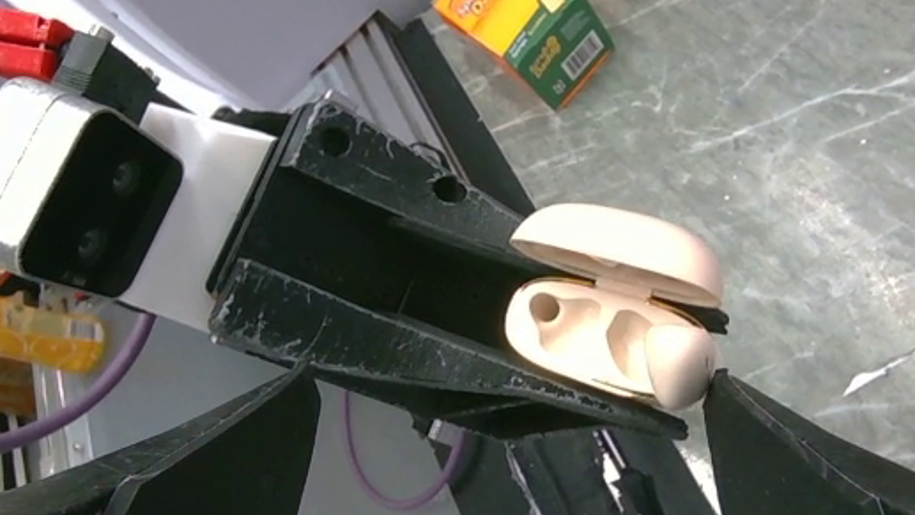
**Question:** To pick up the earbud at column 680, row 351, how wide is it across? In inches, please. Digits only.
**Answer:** 0.6

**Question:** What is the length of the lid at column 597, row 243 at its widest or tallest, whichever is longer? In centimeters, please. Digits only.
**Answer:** 4.7

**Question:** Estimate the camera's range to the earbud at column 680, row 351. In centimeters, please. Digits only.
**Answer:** 14.9

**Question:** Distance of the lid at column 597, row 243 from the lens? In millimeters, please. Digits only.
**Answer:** 156

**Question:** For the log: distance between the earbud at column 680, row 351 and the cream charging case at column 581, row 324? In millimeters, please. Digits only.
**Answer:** 32

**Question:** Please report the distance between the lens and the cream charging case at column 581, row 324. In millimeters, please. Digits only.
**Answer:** 174

